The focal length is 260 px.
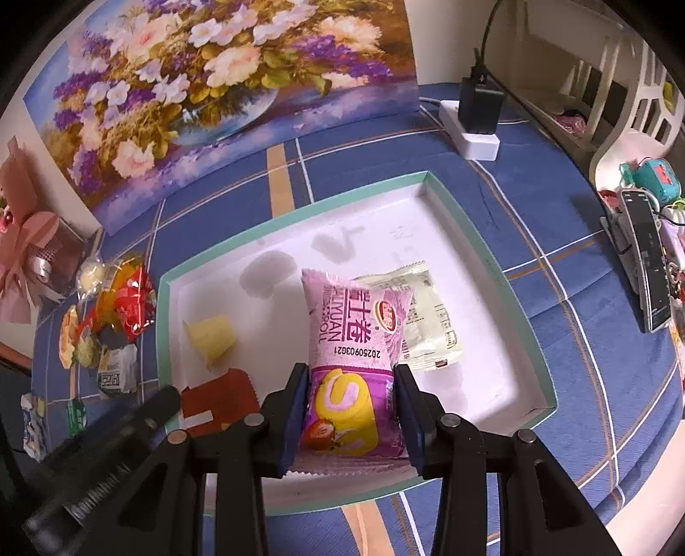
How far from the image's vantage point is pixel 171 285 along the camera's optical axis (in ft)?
0.769

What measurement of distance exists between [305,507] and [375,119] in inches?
17.75

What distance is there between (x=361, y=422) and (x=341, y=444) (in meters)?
0.012

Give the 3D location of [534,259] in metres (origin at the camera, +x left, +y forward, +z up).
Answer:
(-0.179, 0.202, 0.039)

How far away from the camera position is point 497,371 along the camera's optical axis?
17.3cm

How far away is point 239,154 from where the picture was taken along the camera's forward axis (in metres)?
0.322

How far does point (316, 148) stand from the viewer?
1.005 feet

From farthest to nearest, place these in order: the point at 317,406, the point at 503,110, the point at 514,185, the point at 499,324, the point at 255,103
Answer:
1. the point at 503,110
2. the point at 255,103
3. the point at 514,185
4. the point at 499,324
5. the point at 317,406

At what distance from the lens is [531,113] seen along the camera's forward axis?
31.1 centimetres

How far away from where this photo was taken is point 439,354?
6.76 inches

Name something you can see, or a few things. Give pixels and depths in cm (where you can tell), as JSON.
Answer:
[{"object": "phone", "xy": [646, 273]}, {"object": "pink swiss-roll packet", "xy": [355, 324], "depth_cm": 11.5}, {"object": "yellow jelly cup", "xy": [212, 337], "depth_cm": 18.9}, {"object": "power strip", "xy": [480, 148], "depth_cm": 24.6}, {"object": "red packet", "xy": [213, 402], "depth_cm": 17.2}, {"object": "pale green packet", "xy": [428, 324], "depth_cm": 17.5}]

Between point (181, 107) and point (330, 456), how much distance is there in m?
0.417

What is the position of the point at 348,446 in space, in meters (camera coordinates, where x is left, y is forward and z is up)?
(-0.001, 0.090, -0.056)

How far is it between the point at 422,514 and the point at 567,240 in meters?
0.294

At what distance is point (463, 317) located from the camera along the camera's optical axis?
193mm

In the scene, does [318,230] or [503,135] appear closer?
[318,230]

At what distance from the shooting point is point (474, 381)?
174mm

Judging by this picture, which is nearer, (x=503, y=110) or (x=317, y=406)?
(x=317, y=406)
